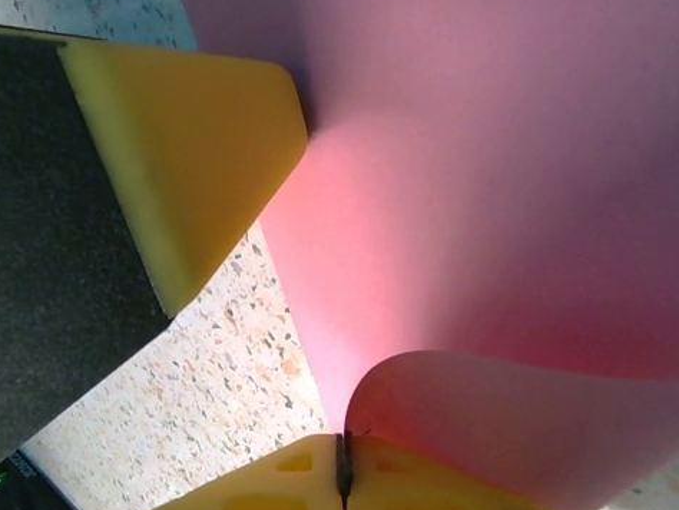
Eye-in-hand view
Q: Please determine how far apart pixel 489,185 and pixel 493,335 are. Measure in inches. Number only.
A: 1.0
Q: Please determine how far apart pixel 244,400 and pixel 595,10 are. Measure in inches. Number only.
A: 4.7
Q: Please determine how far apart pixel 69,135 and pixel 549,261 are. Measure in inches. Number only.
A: 2.4
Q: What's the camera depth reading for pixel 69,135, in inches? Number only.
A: 2.4
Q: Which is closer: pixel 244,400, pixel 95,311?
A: pixel 95,311
